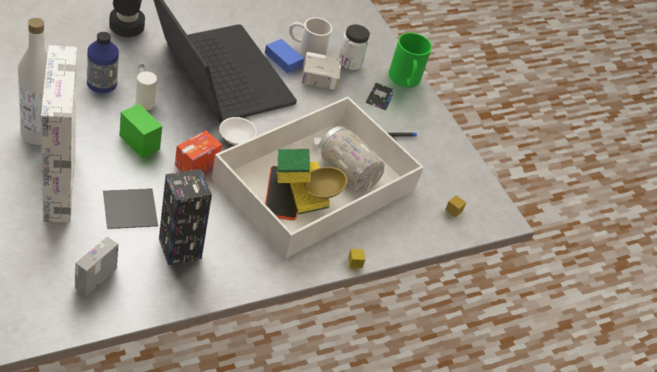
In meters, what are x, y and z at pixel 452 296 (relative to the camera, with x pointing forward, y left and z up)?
(3.197, -0.393, -0.349)

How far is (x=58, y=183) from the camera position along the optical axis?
6.397ft

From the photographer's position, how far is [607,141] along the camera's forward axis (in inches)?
152.18

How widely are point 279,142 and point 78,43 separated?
0.558 metres

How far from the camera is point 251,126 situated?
2298mm

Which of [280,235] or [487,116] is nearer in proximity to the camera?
[280,235]

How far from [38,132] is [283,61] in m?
0.632

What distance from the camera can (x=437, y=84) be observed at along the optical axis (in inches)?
153.77

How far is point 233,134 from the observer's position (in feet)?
7.522

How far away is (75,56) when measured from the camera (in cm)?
194.0

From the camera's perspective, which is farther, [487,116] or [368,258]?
[487,116]

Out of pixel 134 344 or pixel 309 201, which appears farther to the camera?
pixel 134 344

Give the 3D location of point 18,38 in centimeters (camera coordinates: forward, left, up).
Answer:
(238.0, 73.0, 34.7)

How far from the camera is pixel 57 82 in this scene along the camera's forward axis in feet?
6.178

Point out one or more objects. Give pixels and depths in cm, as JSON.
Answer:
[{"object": "bottle", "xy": [102, 64], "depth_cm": 224.8}]

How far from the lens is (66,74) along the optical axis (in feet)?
6.239

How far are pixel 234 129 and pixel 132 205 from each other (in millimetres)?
330

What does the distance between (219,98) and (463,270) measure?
1.251 meters
